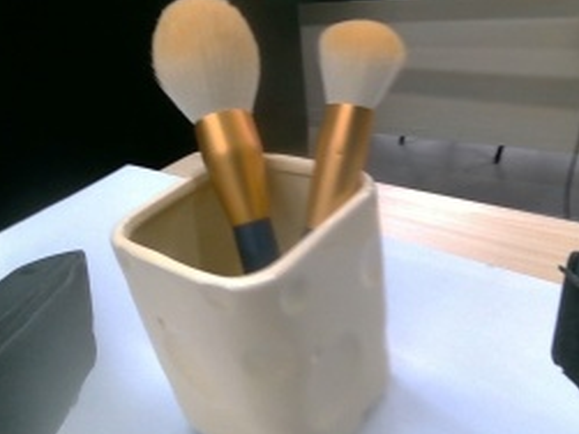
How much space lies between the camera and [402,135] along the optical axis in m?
1.571

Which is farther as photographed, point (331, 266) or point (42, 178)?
point (42, 178)

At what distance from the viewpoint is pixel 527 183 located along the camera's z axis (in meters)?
1.620

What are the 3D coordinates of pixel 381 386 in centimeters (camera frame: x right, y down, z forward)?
(4.1, 7.6, 22.3)

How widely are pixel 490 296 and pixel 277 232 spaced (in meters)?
0.127

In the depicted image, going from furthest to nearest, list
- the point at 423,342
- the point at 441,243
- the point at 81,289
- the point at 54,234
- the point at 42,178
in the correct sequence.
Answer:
the point at 42,178 > the point at 54,234 > the point at 441,243 > the point at 423,342 > the point at 81,289

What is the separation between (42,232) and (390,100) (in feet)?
4.153

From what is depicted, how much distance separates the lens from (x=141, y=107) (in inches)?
50.64

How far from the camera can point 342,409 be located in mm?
193

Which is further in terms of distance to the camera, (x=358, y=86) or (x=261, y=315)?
(x=358, y=86)

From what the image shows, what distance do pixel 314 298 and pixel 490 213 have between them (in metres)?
0.269

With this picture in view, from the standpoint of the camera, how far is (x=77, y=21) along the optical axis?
3.625 feet

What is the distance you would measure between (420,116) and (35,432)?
152.3cm

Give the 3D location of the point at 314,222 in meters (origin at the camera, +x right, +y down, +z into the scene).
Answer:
(0.009, 0.002, 0.184)

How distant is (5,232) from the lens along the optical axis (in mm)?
455

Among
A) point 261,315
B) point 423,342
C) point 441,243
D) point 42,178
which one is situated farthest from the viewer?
point 42,178

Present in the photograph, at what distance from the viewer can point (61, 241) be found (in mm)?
419

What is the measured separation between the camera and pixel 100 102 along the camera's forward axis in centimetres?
119.1

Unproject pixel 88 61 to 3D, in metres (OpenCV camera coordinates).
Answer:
(-0.458, -0.355, 1.145)

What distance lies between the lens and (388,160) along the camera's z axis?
1.950 meters

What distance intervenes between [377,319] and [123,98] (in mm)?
1175

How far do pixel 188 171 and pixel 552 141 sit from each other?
1086 millimetres

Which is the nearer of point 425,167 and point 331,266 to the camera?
point 331,266
